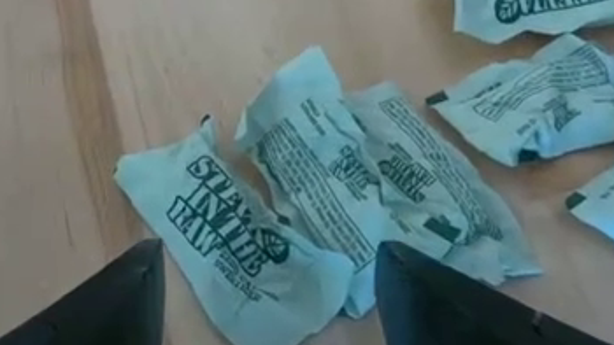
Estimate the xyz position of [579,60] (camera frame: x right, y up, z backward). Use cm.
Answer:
(6.8, 2.8, -15.5)

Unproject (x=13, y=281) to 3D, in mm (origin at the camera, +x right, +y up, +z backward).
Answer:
(-65, -24, -117)

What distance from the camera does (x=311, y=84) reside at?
13.6cm

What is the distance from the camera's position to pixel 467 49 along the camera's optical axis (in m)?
0.161

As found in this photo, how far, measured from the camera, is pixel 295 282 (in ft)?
0.391

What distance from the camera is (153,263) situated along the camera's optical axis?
9.3 centimetres

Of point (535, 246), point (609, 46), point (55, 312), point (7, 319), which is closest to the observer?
point (55, 312)

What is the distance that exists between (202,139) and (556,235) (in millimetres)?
83

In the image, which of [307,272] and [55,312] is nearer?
[55,312]

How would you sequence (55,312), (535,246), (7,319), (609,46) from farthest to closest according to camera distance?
(609,46) → (535,246) → (7,319) → (55,312)

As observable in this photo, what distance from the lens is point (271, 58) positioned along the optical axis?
154mm

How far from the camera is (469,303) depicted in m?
0.082

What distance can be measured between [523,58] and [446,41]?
20 millimetres

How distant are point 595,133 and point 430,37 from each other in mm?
47

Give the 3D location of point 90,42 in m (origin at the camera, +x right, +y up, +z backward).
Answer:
(-0.060, 0.036, -0.150)

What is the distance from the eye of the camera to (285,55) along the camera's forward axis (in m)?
0.154

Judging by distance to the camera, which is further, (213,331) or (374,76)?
(374,76)

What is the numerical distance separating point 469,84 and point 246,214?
0.068 m

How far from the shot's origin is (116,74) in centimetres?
14.6

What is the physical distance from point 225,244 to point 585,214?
79 mm

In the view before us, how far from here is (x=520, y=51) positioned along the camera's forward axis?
16.1cm
